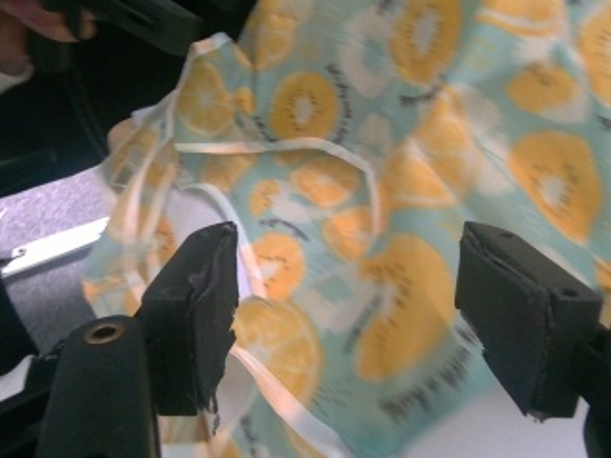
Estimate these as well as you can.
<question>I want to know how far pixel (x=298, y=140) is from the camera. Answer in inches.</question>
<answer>roughly 11.2 in</answer>
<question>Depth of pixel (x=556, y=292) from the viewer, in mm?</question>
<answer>roughly 69 mm</answer>
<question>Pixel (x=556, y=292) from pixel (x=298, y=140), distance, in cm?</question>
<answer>roughly 23.1 cm</answer>
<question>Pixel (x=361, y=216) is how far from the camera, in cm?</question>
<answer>roughly 25.4 cm</answer>
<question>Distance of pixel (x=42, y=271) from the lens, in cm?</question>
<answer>roughly 117.6 cm</answer>
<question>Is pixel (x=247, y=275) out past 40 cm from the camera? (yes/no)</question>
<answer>no</answer>
